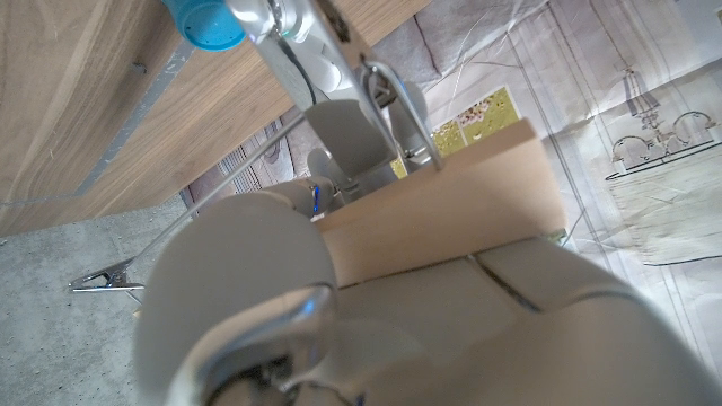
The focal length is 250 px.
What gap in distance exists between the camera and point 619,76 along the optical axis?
0.30 m

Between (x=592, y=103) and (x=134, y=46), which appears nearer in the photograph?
(x=134, y=46)

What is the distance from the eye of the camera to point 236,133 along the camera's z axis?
0.56 metres

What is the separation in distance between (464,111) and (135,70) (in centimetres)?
43.8

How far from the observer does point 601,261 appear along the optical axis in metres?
0.32

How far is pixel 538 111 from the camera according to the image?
34.5 cm

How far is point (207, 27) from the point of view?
0.725ft

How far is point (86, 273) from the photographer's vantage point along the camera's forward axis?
0.65m

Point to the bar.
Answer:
(452, 203)

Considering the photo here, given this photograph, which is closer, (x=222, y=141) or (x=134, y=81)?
(x=134, y=81)

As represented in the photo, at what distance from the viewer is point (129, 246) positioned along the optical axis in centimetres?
73.6

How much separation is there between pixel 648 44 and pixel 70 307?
1151mm

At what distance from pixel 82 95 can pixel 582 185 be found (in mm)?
615

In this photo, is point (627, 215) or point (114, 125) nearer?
point (627, 215)

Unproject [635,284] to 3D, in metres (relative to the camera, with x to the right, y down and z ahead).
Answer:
(0.350, 0.087, 0.314)

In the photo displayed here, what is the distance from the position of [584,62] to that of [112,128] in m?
0.65

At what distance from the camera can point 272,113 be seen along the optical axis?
0.54 m

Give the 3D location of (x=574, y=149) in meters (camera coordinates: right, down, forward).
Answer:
(0.285, -0.071, 0.327)
